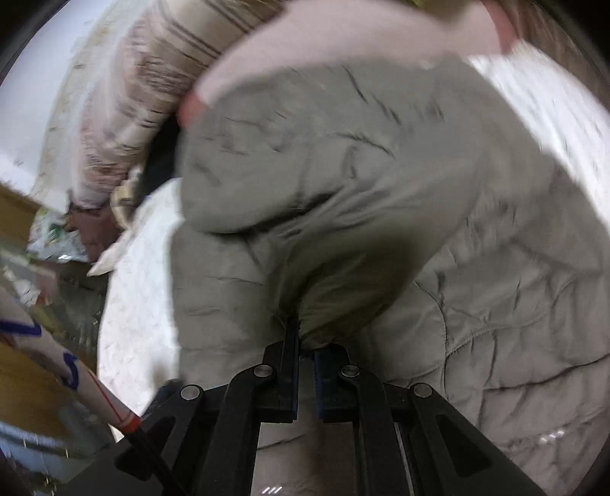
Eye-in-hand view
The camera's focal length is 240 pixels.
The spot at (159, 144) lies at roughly 45.7 cm from the camera.
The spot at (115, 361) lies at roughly 43.5 cm from the camera.
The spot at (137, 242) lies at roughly 49.6 cm from the camera.
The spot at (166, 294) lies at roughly 37.0 cm from the camera.
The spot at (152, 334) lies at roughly 36.0 cm from the camera.
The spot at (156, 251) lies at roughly 43.1 cm from the camera.
